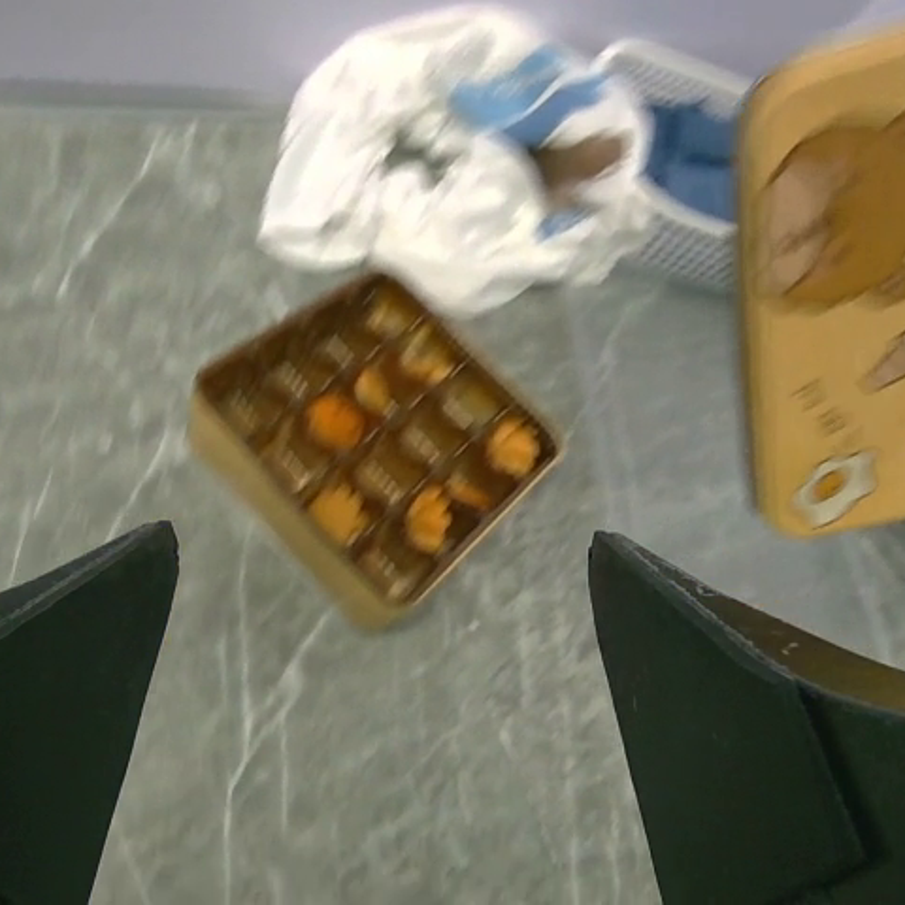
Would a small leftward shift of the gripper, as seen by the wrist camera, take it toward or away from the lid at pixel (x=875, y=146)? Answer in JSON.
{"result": "away from"}

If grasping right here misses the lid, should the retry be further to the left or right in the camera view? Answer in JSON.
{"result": "right"}

